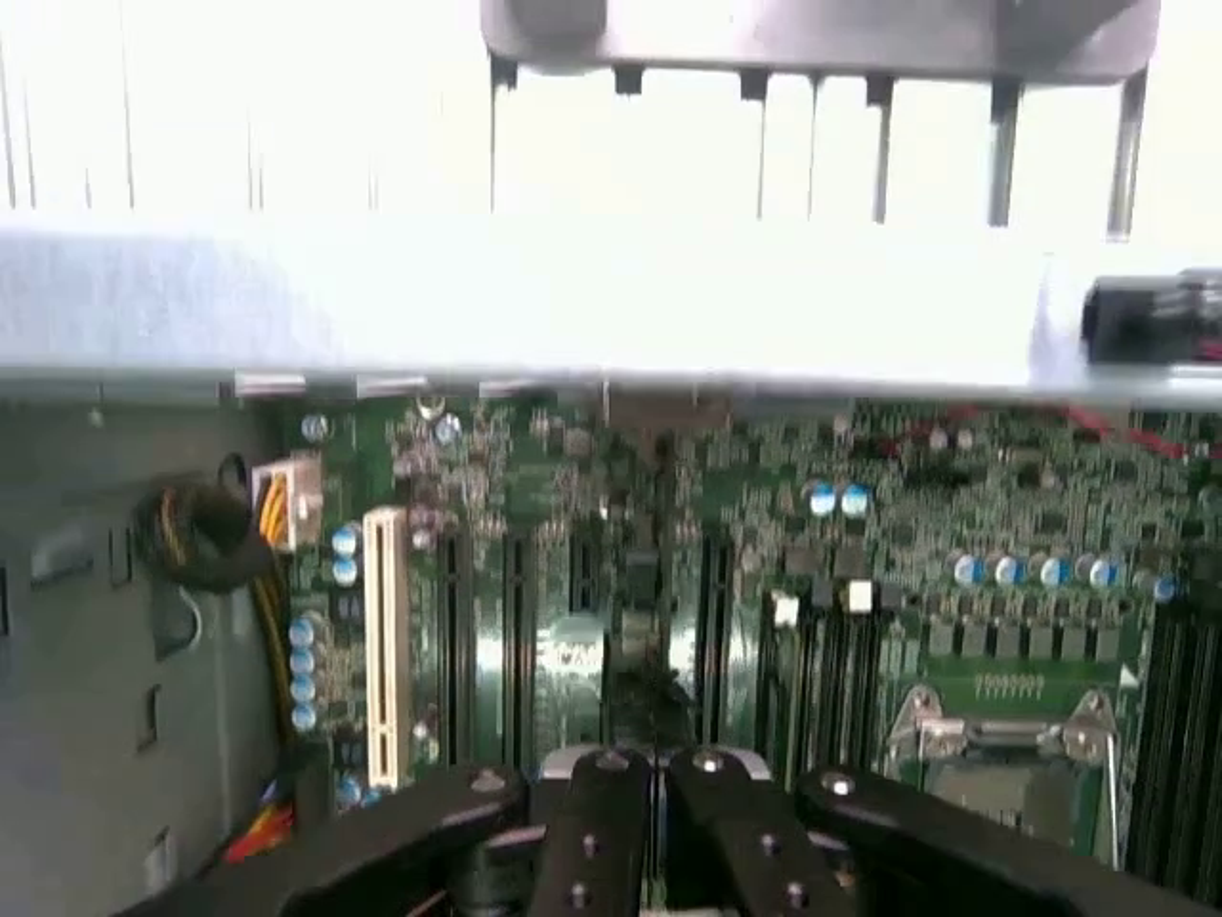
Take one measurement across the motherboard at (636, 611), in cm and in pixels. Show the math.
True size: about 27.1 cm
Endpoints: (293, 593), (1149, 638)
Apparent size = sqrt((1149 - 293)^2 + (638 - 593)^2) = 857 px
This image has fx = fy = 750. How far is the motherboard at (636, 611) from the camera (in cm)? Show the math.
Depth = focal length * true size / apparent size = 750 * 27.1 / 857 = 23.7 cm
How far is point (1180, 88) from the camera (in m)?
0.234
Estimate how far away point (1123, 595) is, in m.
0.233
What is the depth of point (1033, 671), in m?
0.237
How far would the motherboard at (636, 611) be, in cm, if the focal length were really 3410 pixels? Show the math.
Depth = focal length * true size / apparent size = 3410 * 27.1 / 857 = 107.8 cm
